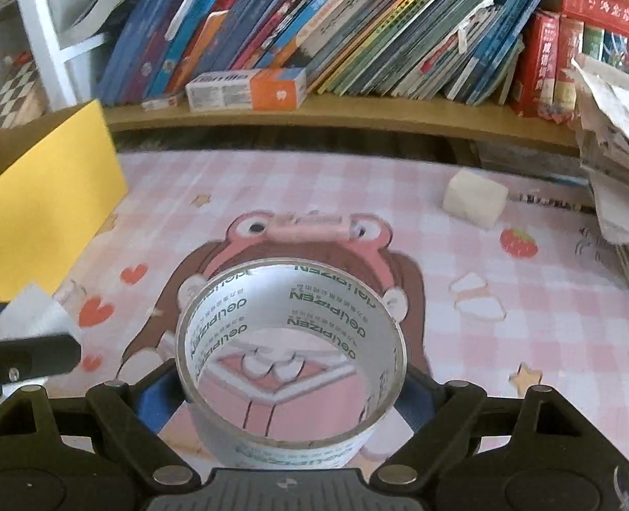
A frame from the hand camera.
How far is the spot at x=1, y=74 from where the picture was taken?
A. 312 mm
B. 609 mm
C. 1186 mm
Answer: B. 609 mm
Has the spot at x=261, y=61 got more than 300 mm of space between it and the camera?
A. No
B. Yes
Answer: B. Yes
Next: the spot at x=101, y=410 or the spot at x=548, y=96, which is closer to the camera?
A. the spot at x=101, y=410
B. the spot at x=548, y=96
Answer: A. the spot at x=101, y=410
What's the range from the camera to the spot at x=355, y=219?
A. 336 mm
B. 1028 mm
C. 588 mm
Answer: A. 336 mm
